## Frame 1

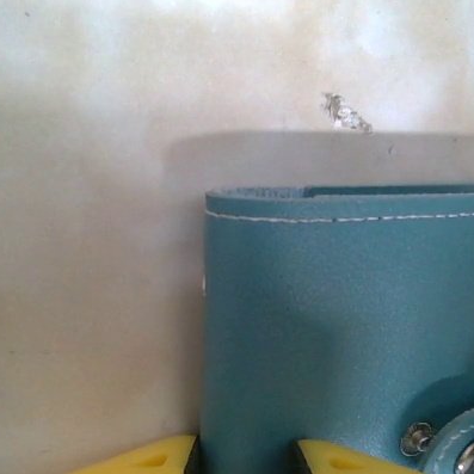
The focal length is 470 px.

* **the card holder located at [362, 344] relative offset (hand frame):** Right: 20 mm / up: 25 mm / forward: 3 mm
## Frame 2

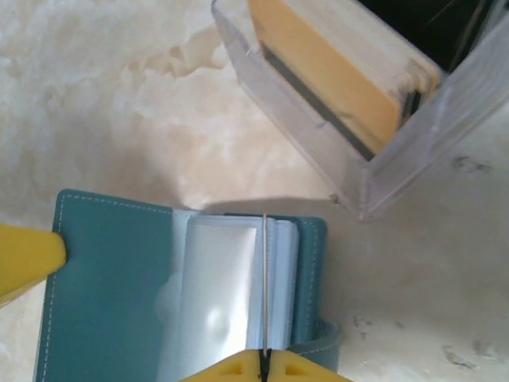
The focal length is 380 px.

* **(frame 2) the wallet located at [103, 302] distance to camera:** 178 mm
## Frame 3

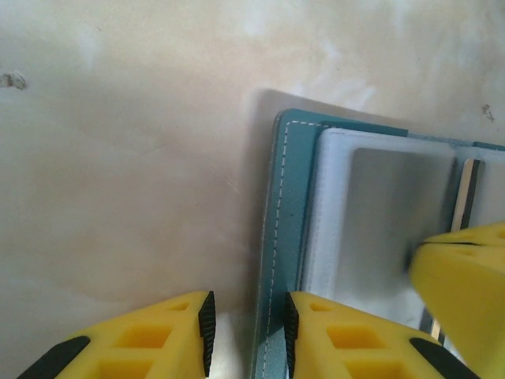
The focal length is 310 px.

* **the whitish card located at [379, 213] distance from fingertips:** 53 mm
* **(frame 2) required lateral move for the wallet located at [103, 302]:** Left
